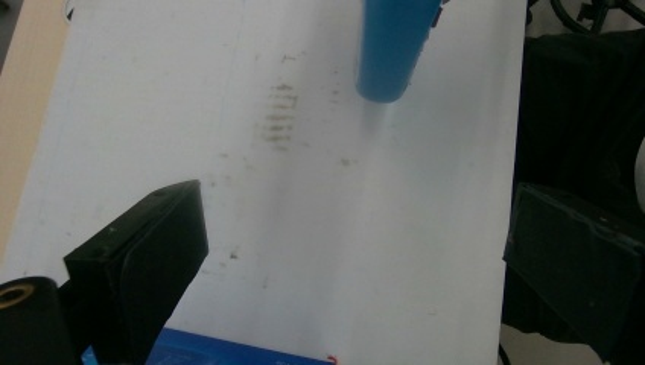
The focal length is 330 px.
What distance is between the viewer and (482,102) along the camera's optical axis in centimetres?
33.1

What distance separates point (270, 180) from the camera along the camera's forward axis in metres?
0.34

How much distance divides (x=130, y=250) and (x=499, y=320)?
329 mm

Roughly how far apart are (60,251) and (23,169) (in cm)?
10.5

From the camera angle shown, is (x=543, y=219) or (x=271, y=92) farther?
(x=271, y=92)

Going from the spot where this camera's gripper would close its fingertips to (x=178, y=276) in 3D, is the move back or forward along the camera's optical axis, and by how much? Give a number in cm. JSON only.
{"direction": "back", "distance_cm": 3.3}

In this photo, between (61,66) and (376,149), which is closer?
(376,149)

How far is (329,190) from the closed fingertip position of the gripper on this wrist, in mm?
215

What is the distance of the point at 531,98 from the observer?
1.421ft

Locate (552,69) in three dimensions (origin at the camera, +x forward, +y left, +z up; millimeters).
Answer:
(427, -300, 148)

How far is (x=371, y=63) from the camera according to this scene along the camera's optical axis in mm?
222

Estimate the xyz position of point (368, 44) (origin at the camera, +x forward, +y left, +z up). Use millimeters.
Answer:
(205, -29, 86)

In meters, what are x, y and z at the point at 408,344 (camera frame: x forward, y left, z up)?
(0.301, -0.078, -0.148)

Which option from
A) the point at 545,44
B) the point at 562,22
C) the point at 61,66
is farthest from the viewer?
the point at 562,22

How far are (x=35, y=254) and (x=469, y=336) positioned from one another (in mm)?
440

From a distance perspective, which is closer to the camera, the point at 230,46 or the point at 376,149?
the point at 376,149

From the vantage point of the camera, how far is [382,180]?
0.33 meters

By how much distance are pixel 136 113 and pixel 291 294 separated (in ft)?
0.84

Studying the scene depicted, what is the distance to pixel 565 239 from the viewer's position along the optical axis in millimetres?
72

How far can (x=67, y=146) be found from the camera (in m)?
0.36

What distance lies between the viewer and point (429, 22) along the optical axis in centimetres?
17.6

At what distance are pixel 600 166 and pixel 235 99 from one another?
43.8 centimetres

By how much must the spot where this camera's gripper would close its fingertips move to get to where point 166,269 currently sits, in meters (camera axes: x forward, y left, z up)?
(-0.038, 0.045, -0.013)

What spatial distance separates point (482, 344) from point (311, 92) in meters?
0.29

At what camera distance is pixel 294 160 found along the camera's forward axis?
336mm

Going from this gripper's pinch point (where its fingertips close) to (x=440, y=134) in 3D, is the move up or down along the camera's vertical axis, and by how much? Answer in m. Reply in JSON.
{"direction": "up", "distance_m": 0.056}

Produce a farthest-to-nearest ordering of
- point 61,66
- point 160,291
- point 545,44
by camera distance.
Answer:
point 545,44 > point 61,66 > point 160,291
